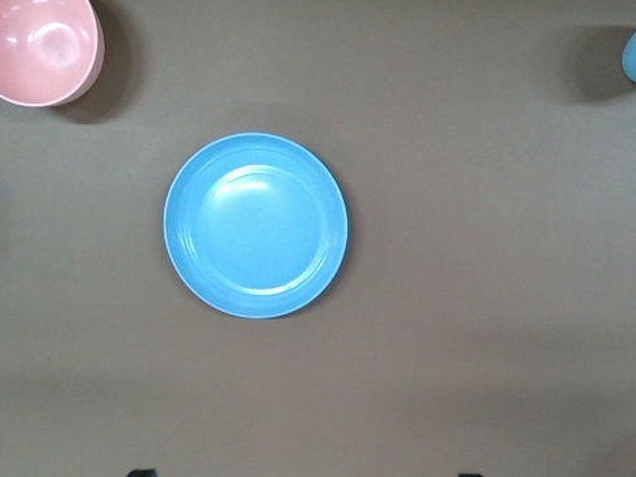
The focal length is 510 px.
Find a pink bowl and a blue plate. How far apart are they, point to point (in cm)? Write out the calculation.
Pink bowl: pixel (29, 37), depth ~ 52.0 cm
Blue plate: pixel (256, 220), depth ~ 56.1 cm
Gap across the image ~ 29.4 cm
Depth gap = 56.1 - 52.0 = 4.1 cm
Straight-line distance = sqrt(gap across the image**2 + depth gap**2) = sqrt(29.4**2 + 4.1**2) = 29.7 cm
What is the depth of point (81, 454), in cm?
61.5
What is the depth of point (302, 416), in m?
0.603
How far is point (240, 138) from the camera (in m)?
0.533
